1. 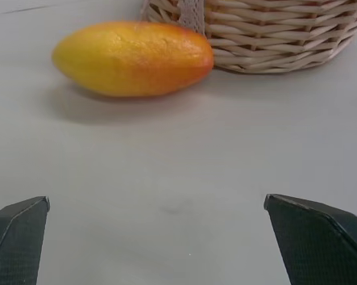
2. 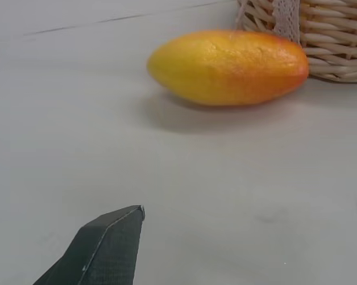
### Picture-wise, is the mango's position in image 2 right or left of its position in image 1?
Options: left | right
right

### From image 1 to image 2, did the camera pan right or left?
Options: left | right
left

